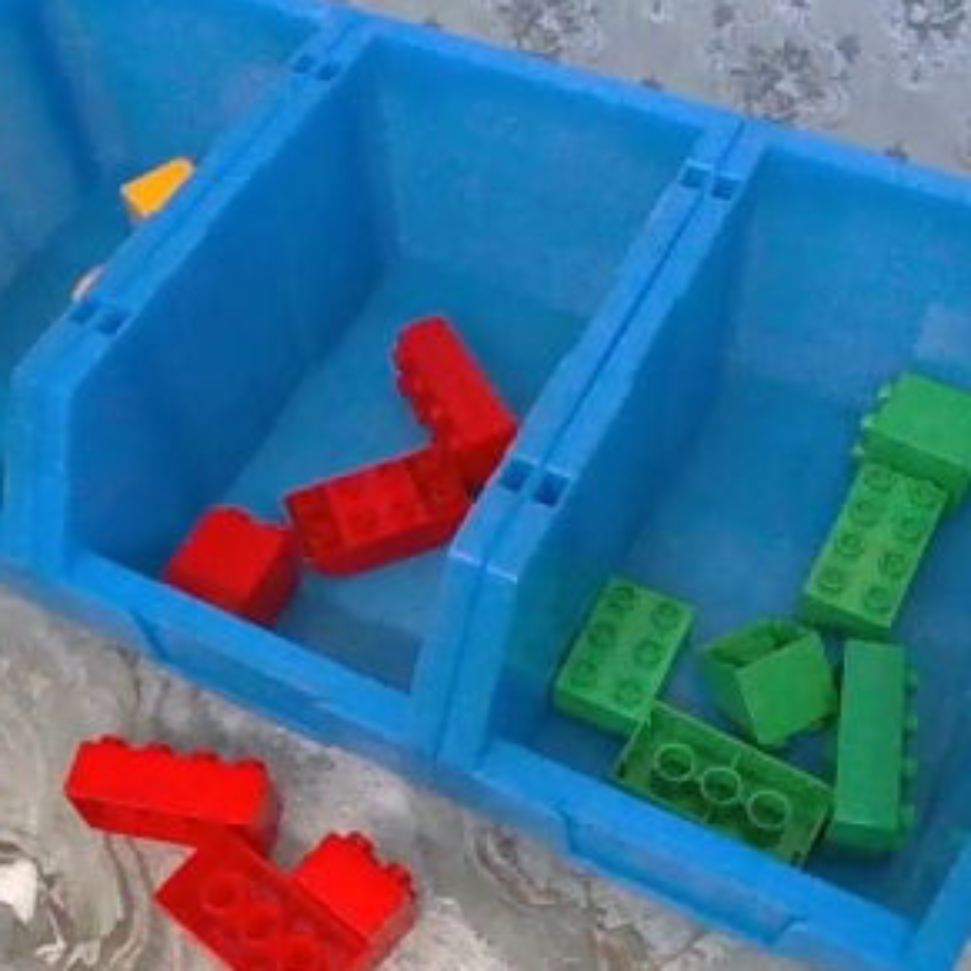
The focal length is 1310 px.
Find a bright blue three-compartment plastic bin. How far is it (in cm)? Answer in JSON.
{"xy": [692, 288], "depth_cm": 41.1}
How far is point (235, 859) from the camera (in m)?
0.41
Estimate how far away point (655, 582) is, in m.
0.47
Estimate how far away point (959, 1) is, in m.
0.51
